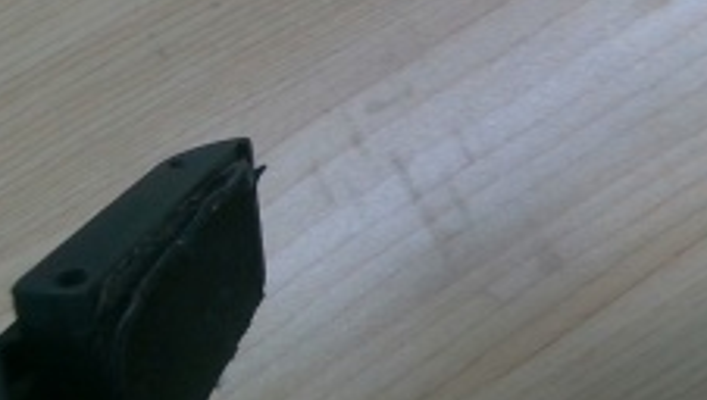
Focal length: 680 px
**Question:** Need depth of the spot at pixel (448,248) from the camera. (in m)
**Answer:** 0.16

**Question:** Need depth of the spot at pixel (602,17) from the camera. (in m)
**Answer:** 0.16

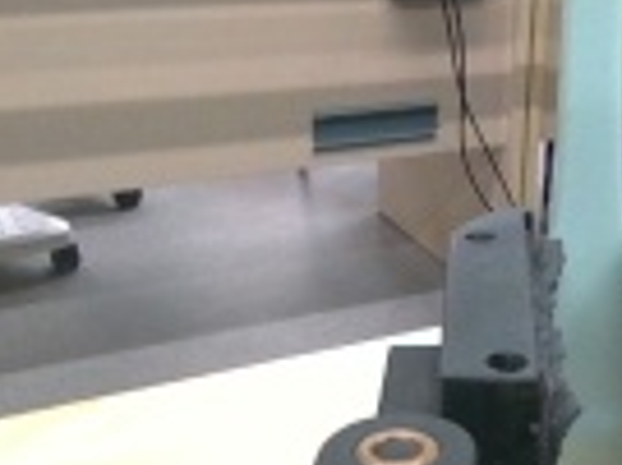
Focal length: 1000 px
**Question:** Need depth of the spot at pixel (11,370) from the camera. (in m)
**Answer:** 1.64

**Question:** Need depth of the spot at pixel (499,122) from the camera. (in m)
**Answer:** 1.63

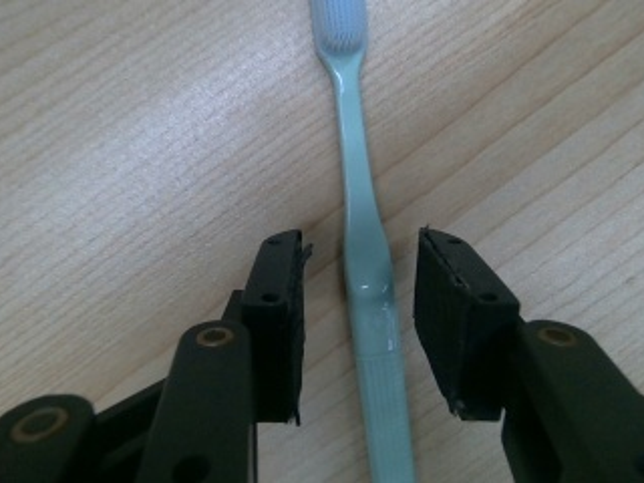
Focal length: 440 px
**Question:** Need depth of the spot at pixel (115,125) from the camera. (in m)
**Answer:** 0.11

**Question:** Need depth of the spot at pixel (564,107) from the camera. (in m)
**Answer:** 0.11

